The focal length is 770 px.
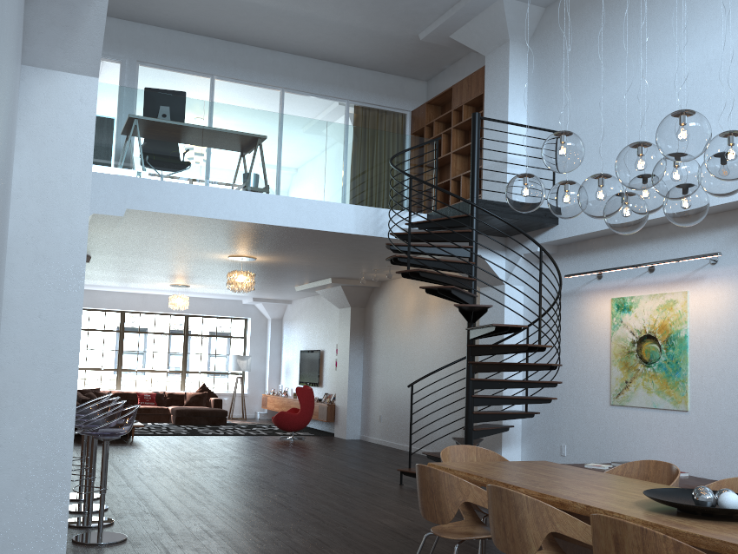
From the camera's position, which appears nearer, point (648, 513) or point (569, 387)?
point (648, 513)

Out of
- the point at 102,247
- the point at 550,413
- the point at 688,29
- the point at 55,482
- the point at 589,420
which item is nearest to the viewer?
the point at 55,482

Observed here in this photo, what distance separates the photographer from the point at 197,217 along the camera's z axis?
28.4 feet

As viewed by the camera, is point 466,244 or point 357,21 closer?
point 466,244

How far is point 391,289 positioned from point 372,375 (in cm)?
171

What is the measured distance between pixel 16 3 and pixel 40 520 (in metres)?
1.93

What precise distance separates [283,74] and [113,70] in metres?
3.25

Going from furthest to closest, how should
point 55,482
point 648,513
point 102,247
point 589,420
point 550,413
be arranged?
point 102,247, point 550,413, point 589,420, point 648,513, point 55,482

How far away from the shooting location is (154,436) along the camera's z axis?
13.8 metres

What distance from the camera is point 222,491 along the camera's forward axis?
8.18m

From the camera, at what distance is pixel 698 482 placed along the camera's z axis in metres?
6.98

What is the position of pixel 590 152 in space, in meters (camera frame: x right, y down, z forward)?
(2.67, -1.50, 9.36)

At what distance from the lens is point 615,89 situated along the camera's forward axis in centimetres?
906

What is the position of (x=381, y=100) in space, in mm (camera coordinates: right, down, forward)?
(209, -2967, 13032)

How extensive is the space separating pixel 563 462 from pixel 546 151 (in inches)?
234

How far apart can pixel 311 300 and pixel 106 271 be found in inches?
202

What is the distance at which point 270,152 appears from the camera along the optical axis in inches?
358

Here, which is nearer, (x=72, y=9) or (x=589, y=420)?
(x=72, y=9)

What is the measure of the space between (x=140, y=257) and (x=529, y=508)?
983 cm

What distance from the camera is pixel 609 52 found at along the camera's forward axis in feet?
30.2

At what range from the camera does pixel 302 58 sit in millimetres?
12501

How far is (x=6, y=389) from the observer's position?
2983 millimetres

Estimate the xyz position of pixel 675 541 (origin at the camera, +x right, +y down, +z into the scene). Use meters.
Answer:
(1.09, 0.95, 2.75)
